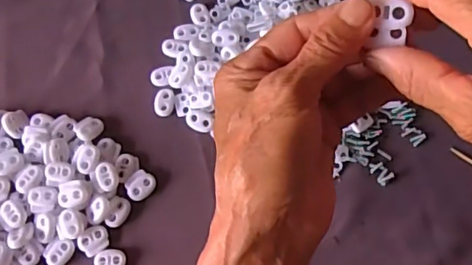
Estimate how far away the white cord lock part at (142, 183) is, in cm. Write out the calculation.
Opposite edges: (128, 196), (152, 175)
Actual size ~ 2.5 cm
Apparent size = sqrt((152 - 128)**2 + (196 - 175)**2) = 32 px
Focal length ~ 530 px
Depth = focal length * actual size / apparent size = 530 * 2.5 / 32 = 41.4 cm
